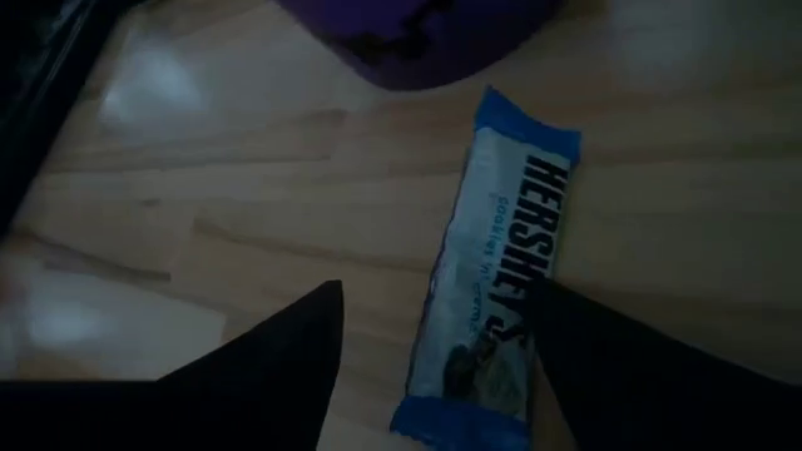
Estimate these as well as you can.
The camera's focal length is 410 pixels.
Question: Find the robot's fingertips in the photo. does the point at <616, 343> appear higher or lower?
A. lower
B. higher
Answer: A

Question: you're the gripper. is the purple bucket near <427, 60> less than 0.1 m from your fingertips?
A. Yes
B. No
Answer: A

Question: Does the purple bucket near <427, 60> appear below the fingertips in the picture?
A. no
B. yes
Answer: A

